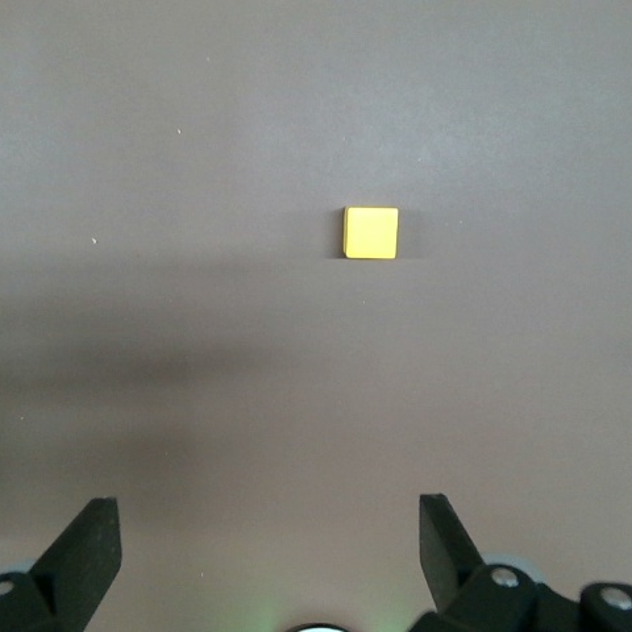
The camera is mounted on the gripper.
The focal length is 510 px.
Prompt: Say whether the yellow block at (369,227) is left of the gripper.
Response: No

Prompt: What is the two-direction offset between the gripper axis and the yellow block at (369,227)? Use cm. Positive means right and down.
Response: 8.0, -11.0

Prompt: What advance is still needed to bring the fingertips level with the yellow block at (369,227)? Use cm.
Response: 36.0

